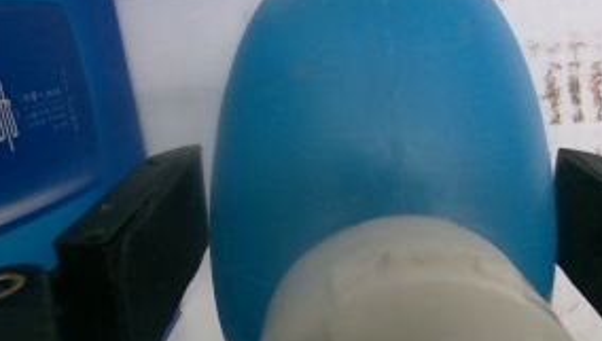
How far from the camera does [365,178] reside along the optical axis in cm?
7.1

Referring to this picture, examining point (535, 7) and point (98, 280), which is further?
point (535, 7)

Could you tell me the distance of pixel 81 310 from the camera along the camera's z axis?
0.070 m

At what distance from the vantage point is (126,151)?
209 mm

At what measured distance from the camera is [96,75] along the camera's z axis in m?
0.188

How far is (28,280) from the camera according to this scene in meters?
0.066

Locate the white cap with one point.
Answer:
(422, 310)

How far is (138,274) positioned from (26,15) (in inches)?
4.53

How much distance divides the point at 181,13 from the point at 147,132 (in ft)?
0.196

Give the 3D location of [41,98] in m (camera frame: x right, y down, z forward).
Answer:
(-0.083, -0.023, 0.152)

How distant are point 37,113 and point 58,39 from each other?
32 millimetres

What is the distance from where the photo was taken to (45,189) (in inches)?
5.90

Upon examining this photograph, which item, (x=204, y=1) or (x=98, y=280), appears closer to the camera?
(x=98, y=280)

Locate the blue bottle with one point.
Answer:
[380, 130]

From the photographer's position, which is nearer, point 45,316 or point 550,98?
point 45,316

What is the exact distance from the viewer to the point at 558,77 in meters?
0.213

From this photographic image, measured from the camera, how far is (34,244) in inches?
5.65

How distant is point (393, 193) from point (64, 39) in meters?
0.147

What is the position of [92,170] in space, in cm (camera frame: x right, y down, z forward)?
(-7.8, 0.0, 17.9)
